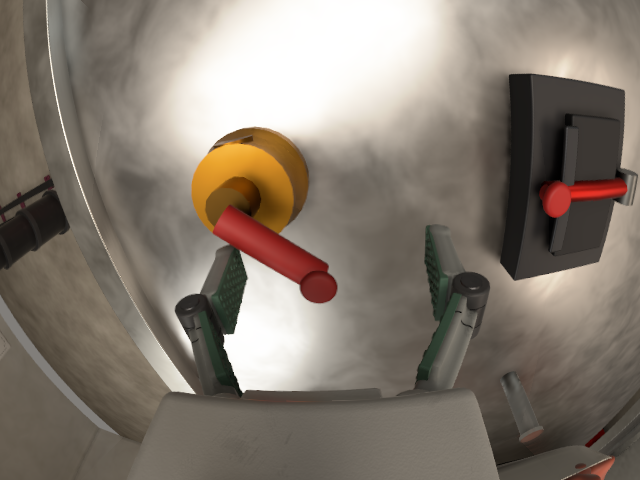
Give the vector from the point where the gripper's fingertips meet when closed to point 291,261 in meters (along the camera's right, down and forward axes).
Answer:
(-0.021, 0.001, -0.011)

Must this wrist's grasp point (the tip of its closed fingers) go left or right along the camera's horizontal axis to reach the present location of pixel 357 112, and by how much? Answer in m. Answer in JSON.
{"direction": "right", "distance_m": 0.019}

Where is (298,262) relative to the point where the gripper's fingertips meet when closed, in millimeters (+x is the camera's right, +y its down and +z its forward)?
(-17, 1, -10)

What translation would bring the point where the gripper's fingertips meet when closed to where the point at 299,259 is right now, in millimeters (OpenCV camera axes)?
(-17, 0, -9)

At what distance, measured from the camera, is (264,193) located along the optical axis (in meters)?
0.17

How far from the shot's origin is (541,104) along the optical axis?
137 millimetres

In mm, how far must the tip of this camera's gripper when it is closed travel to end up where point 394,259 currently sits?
93

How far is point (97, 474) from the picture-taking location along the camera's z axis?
2.32 m

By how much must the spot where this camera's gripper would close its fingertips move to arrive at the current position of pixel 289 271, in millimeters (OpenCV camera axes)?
(-22, 6, -9)

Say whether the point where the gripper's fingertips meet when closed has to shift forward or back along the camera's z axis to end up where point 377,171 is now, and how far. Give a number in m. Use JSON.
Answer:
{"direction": "forward", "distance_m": 0.042}

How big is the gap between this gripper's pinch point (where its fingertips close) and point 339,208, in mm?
67

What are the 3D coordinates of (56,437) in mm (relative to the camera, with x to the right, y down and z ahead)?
(-3755, 2815, 2217)

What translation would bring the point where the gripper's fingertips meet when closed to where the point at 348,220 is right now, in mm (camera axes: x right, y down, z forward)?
(15, -25, 61)

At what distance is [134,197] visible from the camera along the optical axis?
22.0cm

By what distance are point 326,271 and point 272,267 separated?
28mm

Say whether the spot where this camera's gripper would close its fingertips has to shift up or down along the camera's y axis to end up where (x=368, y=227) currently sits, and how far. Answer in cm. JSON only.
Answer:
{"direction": "up", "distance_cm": 2.0}

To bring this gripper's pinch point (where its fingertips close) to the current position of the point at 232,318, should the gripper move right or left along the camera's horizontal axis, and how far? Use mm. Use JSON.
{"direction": "left", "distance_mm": 48}

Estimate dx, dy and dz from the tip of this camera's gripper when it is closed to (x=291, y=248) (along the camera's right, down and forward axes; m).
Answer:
(-0.021, -0.006, -0.009)

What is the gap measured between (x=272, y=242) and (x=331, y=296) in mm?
42

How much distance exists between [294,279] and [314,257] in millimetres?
16
